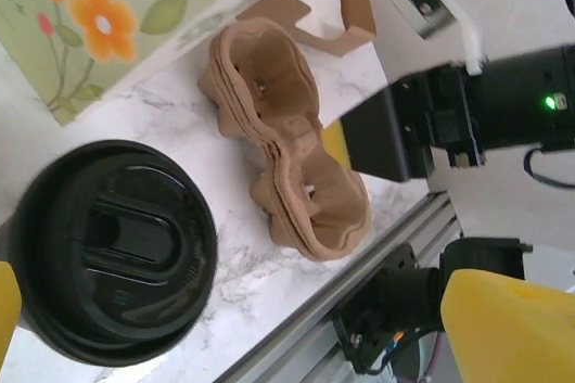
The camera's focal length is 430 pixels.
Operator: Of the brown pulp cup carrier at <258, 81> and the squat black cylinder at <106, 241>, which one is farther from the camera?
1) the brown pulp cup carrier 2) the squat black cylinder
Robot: 1
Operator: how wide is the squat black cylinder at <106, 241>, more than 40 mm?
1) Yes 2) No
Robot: 1
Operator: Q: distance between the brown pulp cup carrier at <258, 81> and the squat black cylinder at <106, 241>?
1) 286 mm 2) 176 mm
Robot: 1
